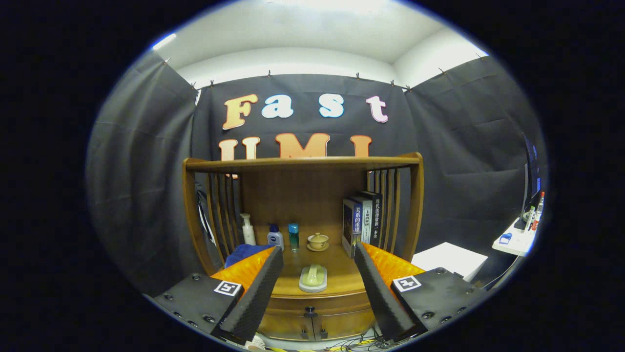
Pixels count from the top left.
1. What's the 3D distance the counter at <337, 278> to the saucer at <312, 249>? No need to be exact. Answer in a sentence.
The distance is about 21 centimetres.
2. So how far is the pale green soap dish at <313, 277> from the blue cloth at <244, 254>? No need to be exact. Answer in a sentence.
My estimate is 25 centimetres.
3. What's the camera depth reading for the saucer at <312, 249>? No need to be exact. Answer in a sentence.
I'd say 59 centimetres.
